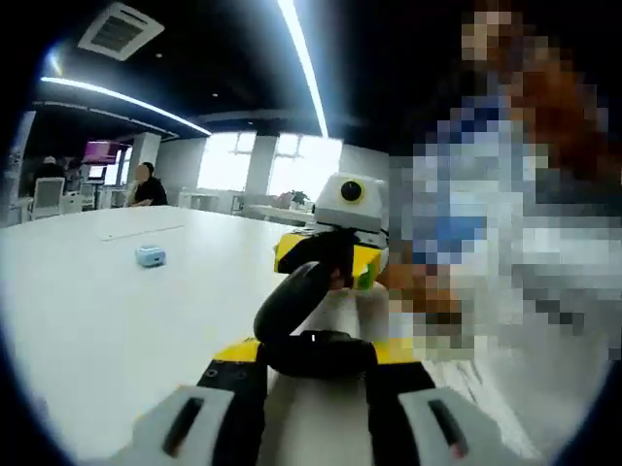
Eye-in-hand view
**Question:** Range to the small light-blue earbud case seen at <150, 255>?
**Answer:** 23 centimetres

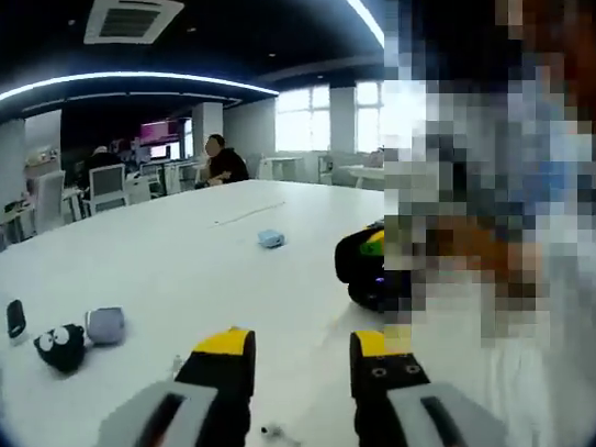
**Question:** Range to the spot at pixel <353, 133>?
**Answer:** 453 centimetres

